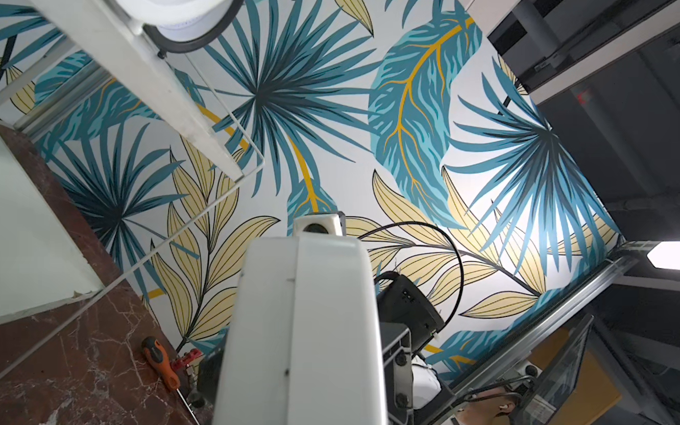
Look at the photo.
Where along the depth axis is point 315,181, counting from the camera (metres)? Answer in a sentence.
The image puts point 315,181 at a depth of 0.779 m.

Which is farther away in this picture, point 276,298 or point 231,33? Answer in a sentence.
Comparing point 276,298 with point 231,33, the object at greater depth is point 231,33.

need distance point 276,298 to point 481,381
In metres, please. Answer in a sentence.
The segment joining point 276,298 and point 481,381 has a length of 0.834 m.

how far point 231,33 from point 205,311
In metres, please. Answer in a sentence.
The 3D distance between point 231,33 and point 205,311 comes to 0.597 m.

Checking: how far is point 421,130 from point 315,181 (metres)? Answer in a sentence.
The distance separating point 421,130 and point 315,181 is roughly 0.261 m.

